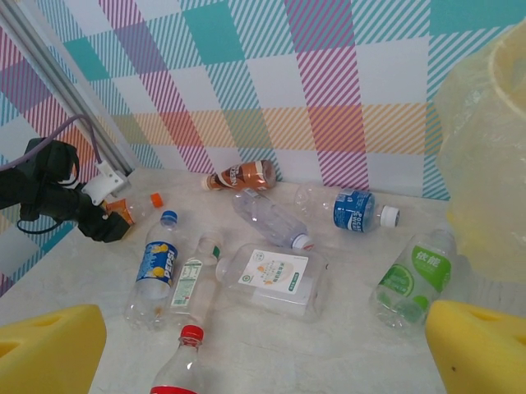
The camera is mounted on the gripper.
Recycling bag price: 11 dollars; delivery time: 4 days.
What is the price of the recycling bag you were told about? The recycling bag costs 11 dollars.
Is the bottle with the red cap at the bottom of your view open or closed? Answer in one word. Closed
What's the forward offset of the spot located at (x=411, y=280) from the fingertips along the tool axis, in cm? ~22.5 cm
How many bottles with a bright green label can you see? There is one bottle with a bright green label.
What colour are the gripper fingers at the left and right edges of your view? Bright yellow
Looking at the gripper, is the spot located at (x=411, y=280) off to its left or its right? right
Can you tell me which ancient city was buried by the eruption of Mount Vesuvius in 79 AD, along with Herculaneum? Pompeii was buried by that eruption along with Herculaneum.
